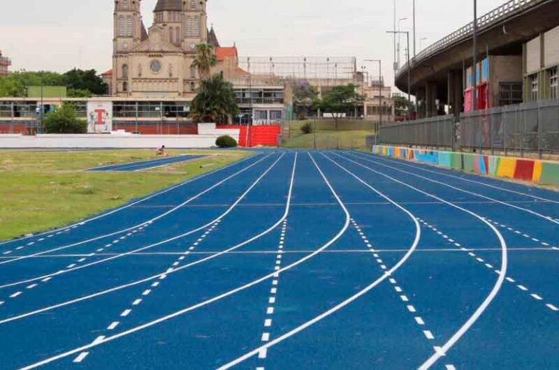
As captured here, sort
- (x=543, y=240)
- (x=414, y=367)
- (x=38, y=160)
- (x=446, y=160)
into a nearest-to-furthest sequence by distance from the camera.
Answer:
(x=414, y=367)
(x=543, y=240)
(x=446, y=160)
(x=38, y=160)

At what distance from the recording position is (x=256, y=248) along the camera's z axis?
14.6 meters

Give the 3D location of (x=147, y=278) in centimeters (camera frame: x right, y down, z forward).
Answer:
(-189, 134, 1155)

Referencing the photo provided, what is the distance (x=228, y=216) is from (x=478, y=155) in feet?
71.3

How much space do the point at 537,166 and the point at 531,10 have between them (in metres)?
21.8

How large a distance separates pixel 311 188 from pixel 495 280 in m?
19.9

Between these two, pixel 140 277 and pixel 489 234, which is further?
pixel 489 234

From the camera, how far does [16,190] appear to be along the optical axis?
28.7m

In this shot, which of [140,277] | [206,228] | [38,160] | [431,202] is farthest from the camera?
[38,160]

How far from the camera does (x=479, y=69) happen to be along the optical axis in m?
64.8

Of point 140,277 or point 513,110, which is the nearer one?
point 140,277

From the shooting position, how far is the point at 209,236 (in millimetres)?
16438

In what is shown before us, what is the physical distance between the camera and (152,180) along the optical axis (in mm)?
35562

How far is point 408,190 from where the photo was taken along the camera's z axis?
28.6 meters

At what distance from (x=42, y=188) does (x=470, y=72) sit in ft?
153

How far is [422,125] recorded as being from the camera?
59.2 meters

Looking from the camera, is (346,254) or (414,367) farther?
(346,254)

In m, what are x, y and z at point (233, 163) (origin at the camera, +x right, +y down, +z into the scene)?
(-3.28, -1.55, 57.19)

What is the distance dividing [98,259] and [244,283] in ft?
11.6

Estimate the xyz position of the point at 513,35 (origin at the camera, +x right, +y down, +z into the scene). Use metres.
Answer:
(16.12, -10.29, 55.84)

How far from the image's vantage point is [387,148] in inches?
2913

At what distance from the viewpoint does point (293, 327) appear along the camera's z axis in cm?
842

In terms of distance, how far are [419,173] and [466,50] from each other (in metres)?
28.9
